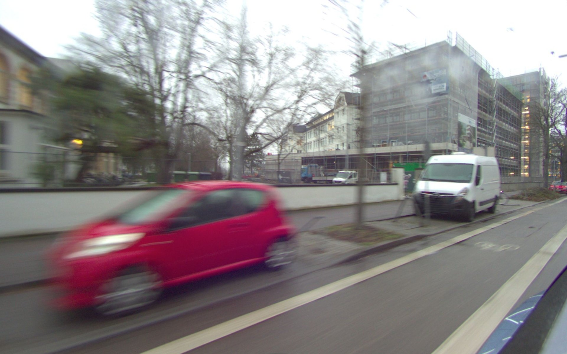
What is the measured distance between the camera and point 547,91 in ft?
97.8

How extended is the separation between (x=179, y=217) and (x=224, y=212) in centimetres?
86

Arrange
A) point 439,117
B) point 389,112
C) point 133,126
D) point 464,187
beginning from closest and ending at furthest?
1. point 464,187
2. point 133,126
3. point 439,117
4. point 389,112

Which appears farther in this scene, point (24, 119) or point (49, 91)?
point (24, 119)

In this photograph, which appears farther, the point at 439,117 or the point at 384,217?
the point at 439,117

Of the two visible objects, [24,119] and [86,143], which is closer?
[86,143]

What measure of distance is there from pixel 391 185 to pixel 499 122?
209 ft

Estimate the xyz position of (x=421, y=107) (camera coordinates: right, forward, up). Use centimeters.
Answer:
(2204, 4563, 996)

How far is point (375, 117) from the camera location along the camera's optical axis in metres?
50.6

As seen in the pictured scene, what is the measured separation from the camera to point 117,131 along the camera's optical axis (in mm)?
9132

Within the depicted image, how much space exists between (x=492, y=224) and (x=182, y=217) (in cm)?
979

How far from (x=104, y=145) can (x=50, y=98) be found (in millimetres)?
2140

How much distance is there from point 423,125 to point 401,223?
4027 centimetres

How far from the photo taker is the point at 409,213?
11.3 meters

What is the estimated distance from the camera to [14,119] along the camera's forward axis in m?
13.1

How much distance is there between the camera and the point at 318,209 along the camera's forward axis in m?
11.8

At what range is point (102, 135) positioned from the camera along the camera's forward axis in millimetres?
9880

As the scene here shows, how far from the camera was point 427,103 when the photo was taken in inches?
1737

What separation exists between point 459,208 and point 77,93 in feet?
46.6

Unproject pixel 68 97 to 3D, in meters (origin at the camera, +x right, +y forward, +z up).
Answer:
(-7.37, 10.22, 2.55)

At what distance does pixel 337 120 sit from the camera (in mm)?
22886

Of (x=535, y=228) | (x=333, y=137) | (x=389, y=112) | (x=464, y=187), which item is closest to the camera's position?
(x=535, y=228)

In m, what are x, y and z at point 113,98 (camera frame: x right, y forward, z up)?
(-6.70, 11.85, 2.94)
